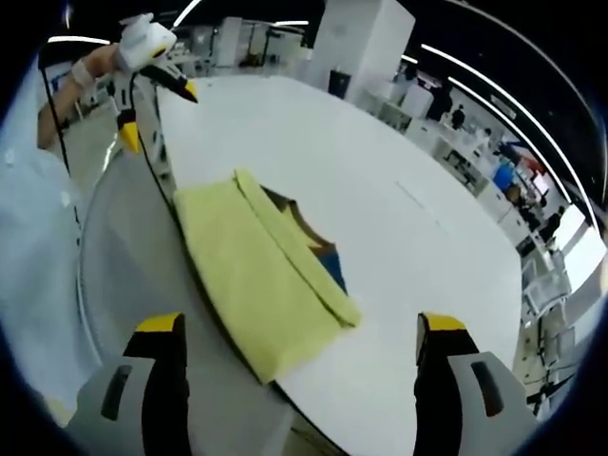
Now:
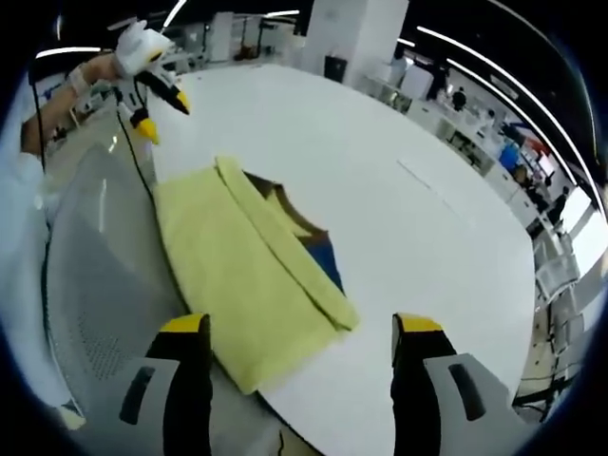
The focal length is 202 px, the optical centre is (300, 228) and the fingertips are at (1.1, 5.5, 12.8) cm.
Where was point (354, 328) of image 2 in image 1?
[357, 325]
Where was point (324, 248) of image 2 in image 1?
[332, 258]
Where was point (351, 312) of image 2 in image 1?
[354, 311]
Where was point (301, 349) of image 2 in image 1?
[312, 343]
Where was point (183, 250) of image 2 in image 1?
[208, 256]
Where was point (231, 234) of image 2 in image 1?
[252, 243]
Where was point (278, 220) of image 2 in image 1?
[293, 232]
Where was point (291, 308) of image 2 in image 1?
[304, 308]
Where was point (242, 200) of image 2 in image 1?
[261, 213]
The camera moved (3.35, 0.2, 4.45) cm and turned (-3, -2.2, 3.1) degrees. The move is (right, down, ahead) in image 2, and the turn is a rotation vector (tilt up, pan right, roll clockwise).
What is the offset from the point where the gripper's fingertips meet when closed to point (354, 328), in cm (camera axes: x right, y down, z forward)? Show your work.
Same point in image 1: (357, 325)
Lens distortion: too large to triangulate
Depth by eye ≈ 23.0 cm
Right of the camera ≈ 7.0 cm
Down from the camera ≈ 12.9 cm
From the fingertips = (right, down, depth) − fingertips = (7.0, 12.9, 23.0) − (1.1, 5.5, 12.8) = (5.9, 7.4, 10.2) cm
Between the fingers? no
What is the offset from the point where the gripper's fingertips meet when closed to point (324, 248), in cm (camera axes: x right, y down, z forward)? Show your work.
Same point in image 1: (332, 258)
Lens distortion: small
Without the rotation = (332, 258) rotated by (3, 2.2, -3.1) degrees = (341, 245)
Parallax in x = 341 − 324 = 17 px
Pixels from centre = 341 − 300 = 41 px
Depth = (focal length × move right − pixels from centre × move ahead) / parallax = (202 × 3.35 − 41 × 4.45) / 17 = (676.7 − 182.45) / 17 = 494.25 / 17 = 29.1 cm
Right of the camera = (x − centre x) × depth / focal length = (324 − 300) × 29.1 / 202 = 3.5 cm
Down from the camera = (y − centre y) × depth / focal length = (248 − 228) × 29.1 / 202 = 2.9 cm
From the fingertips = (right, down, depth) − fingertips = (3.5, 2.9, 29.1) − (1.1, 5.5, 12.8) = (2.4, -2.6, 16.3) cm
Between the fingers? no
